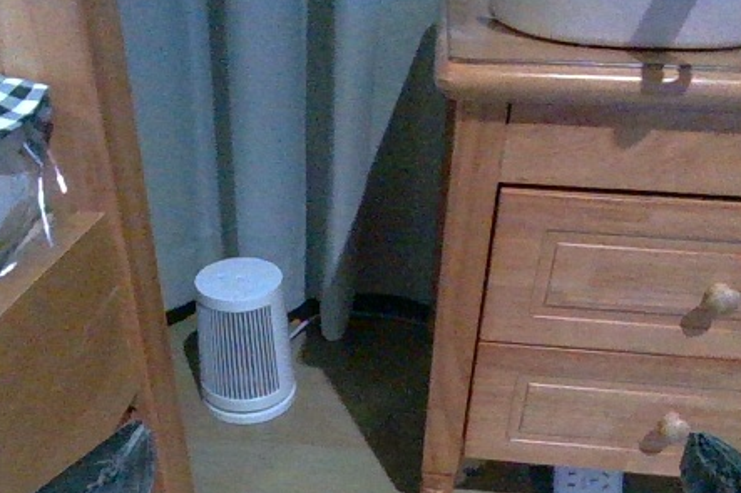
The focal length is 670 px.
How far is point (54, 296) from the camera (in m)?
0.418
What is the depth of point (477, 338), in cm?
60.8
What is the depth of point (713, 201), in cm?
51.7
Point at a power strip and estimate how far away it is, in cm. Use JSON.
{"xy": [582, 487], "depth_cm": 79.7}
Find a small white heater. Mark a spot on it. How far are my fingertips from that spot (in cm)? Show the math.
Where the fingertips would meet: pixel (415, 452), depth ≈ 10.2 cm
Small white heater: pixel (243, 338), depth ≈ 85.8 cm
Ahead = object depth − fingertip depth = 85.8 − 10.2 = 75.6 cm
Right of the fingertips ≈ -15.5 cm
Down from the fingertips ≈ 1.3 cm
Distance = √(ahead² + right² + down²) = √(75.6² + (-15.5)² + 1.3²) = 77.2 cm
